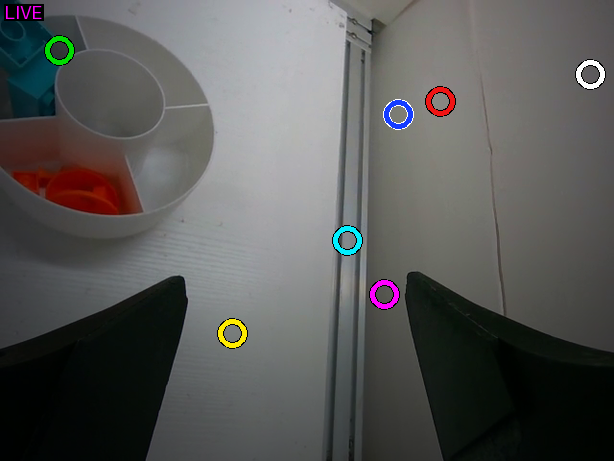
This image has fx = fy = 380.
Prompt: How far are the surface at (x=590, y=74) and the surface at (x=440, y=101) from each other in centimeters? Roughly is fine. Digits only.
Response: 17

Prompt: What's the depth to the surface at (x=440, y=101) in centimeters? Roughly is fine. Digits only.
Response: 49

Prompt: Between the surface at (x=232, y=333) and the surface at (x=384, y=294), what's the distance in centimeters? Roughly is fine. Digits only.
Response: 20

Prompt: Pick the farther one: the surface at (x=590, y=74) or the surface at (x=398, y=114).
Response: surface at (x=398, y=114)

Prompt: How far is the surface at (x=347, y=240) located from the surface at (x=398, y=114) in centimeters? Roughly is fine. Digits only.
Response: 20

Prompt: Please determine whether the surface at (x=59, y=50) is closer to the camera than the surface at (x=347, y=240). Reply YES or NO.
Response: YES

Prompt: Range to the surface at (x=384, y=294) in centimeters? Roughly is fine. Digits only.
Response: 47

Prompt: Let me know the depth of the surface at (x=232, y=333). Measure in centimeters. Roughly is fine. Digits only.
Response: 36

